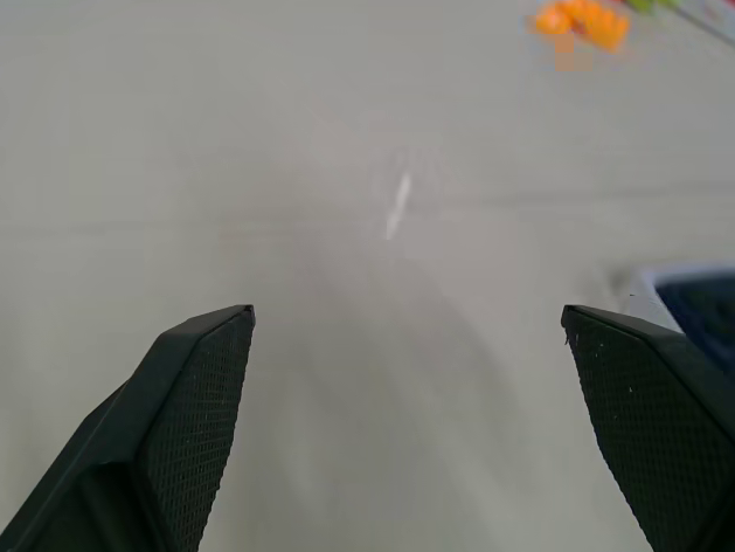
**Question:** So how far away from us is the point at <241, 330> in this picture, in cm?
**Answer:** 9.5 centimetres

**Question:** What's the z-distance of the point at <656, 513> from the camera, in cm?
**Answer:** 6.9 centimetres

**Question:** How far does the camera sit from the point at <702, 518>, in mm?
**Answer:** 60 millimetres

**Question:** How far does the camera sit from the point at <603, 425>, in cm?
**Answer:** 8.5 centimetres

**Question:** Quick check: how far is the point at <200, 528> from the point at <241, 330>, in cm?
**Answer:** 3.7 centimetres

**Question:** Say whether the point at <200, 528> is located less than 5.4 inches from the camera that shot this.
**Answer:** yes

